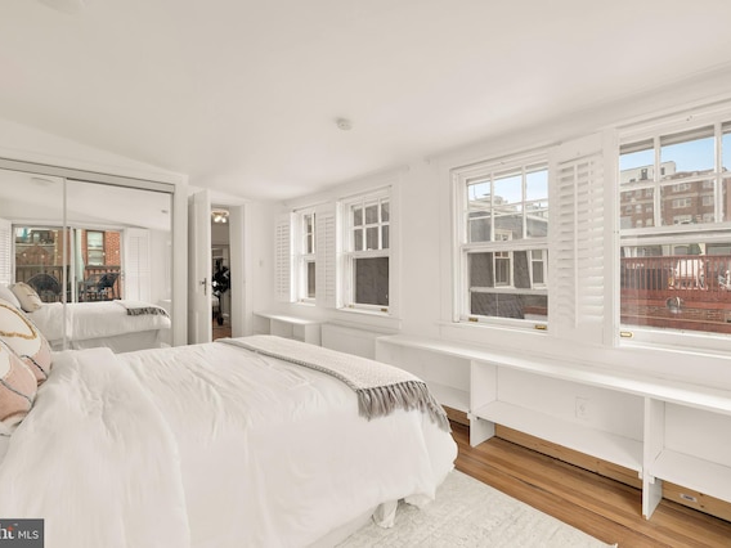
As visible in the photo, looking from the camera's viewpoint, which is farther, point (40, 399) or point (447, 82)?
point (447, 82)

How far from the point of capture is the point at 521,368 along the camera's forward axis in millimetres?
2575

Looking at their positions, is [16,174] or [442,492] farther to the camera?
[16,174]

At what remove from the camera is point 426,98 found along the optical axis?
260 centimetres

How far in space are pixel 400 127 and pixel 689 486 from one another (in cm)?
276

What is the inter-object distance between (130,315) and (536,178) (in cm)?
393

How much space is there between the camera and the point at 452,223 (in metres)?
3.44

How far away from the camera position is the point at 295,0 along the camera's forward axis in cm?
182

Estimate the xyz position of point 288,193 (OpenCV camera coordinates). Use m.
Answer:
(-0.99, -1.04, 5.16)

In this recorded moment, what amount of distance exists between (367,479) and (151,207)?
3.75m

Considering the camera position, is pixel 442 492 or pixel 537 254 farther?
pixel 537 254

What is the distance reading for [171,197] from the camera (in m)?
4.40

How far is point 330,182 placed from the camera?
4537mm

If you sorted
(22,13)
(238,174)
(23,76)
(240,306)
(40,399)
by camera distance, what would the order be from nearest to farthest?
(40,399) → (22,13) → (23,76) → (238,174) → (240,306)

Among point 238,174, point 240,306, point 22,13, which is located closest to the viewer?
point 22,13

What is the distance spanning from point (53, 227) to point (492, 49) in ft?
12.7

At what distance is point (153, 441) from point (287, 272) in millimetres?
4275

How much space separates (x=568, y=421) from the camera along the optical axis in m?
2.72

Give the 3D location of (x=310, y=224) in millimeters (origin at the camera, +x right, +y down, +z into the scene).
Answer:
(-737, -667, 5374)

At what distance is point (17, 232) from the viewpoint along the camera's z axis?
3424mm

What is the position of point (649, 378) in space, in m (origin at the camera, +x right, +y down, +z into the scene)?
(1.65, 0.61, 2.31)

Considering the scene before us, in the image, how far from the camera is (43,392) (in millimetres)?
1565

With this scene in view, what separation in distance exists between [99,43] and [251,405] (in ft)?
7.38
